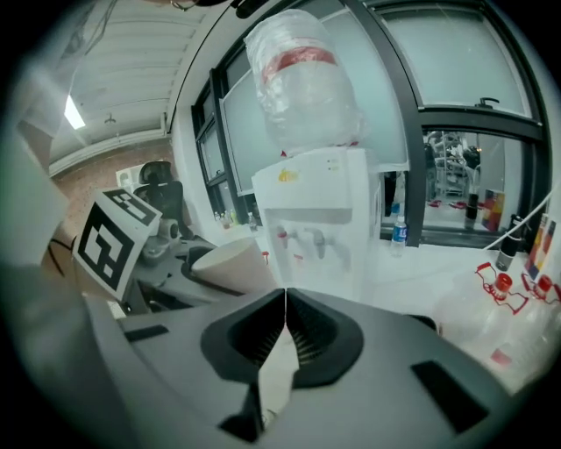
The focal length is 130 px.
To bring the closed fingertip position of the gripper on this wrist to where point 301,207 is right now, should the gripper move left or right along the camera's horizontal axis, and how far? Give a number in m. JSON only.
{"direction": "right", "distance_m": 0.041}

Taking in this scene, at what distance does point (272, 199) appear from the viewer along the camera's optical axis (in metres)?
0.32

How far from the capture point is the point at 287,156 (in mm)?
340

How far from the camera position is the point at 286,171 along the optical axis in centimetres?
26.4

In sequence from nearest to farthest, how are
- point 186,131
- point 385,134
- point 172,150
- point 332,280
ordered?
point 332,280, point 385,134, point 186,131, point 172,150

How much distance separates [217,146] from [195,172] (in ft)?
2.25

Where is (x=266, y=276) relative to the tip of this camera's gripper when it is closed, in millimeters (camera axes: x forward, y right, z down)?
(42, -15, 9)

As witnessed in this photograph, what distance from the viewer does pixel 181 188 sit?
1.07 m

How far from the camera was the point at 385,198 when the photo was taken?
0.77 meters

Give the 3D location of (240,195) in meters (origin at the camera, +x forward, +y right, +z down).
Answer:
(1.531, -0.527, -0.343)

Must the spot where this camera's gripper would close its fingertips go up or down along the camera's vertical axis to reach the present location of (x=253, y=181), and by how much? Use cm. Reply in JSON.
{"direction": "up", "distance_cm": 17.1}

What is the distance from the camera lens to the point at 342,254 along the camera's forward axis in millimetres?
280

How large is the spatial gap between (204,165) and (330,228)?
7.873ft

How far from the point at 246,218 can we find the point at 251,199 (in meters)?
0.25

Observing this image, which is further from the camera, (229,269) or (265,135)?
(265,135)

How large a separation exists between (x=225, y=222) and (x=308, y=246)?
150.0cm

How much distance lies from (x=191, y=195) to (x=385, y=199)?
254.7 centimetres

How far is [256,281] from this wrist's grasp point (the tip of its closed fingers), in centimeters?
3.8

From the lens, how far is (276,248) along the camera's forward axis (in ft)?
1.34

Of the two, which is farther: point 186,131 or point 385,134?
point 186,131

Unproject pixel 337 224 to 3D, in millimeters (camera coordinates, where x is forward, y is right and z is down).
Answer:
(263, 111, 1)

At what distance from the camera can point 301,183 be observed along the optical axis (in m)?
0.25

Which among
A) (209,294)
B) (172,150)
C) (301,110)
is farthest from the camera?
(172,150)

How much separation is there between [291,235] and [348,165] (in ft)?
0.79

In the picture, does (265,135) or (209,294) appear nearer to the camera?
(209,294)

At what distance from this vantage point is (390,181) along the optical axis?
27.11 inches

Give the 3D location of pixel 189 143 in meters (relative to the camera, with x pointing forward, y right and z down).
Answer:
(1.729, -1.574, -1.336)
